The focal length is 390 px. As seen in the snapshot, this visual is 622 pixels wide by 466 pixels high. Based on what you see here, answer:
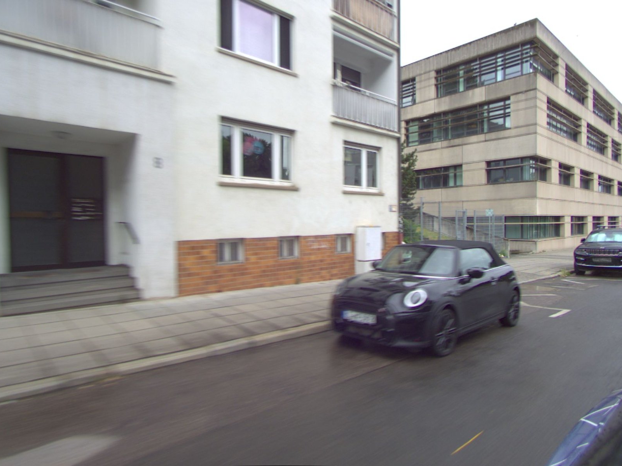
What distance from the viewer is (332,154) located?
10.5 meters

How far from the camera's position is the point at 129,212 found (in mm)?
7360

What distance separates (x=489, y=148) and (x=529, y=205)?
16.8 feet

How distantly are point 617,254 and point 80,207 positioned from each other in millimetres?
17393

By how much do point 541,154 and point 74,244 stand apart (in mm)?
31590

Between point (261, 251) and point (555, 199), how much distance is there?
3016 centimetres

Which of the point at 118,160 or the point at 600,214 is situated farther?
the point at 600,214

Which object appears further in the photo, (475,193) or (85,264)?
(475,193)

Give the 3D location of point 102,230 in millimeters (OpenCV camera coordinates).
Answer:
(-4297, -54, 7671)

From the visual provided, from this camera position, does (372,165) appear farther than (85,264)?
Yes

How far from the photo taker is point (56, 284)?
6400mm

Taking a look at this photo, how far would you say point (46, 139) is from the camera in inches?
266

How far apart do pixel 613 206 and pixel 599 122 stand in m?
10.6

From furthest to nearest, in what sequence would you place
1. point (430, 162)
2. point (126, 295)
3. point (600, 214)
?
point (600, 214) > point (430, 162) > point (126, 295)

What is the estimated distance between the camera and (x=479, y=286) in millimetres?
5793

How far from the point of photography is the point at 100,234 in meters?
7.63

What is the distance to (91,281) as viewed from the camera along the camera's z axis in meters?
6.80

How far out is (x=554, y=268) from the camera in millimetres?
16204

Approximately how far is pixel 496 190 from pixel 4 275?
103 ft

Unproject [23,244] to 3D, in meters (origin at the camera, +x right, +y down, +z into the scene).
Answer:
(-5.27, 0.21, 6.71)

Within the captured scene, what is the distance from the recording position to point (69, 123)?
19.8ft

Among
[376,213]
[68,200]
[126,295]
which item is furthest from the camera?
[376,213]

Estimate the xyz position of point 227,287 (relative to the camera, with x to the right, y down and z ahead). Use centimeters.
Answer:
(-181, 114, 824)
